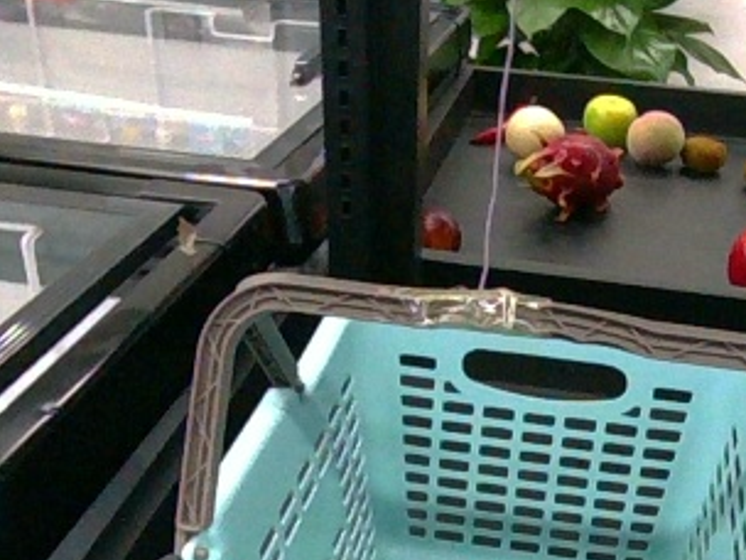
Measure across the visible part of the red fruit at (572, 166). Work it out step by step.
Real size ≈ 11.0 cm
Edges: (553, 143), (607, 207)
Size in pixels = √((607 - 553)² + (207 - 143)²) = 84 px
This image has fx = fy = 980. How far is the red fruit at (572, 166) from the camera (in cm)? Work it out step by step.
Depth = focal length · real size / size in pixels = 980 · 11.0 / 84 = 128.3 cm
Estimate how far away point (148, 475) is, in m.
0.71
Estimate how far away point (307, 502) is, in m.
0.57
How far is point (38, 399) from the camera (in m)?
0.63
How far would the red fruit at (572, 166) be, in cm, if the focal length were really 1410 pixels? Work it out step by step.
Depth = focal length · real size / size in pixels = 1410 · 11.0 / 84 = 184.6 cm
